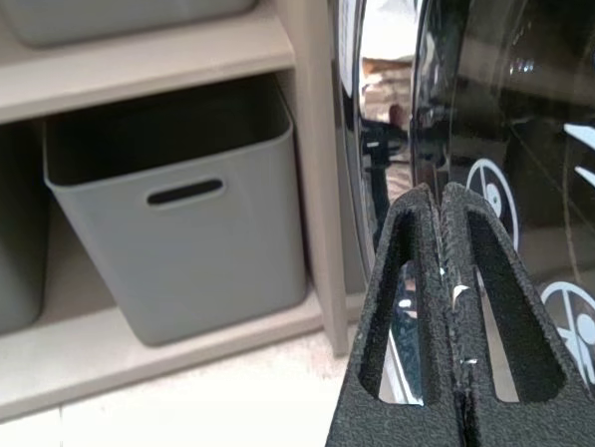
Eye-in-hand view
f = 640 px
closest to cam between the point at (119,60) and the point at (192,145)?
point at (119,60)
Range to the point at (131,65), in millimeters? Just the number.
625
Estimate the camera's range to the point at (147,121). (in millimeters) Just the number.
952
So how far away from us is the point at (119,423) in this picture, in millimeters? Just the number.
871
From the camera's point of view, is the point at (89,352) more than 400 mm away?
yes
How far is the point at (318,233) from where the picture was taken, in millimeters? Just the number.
760
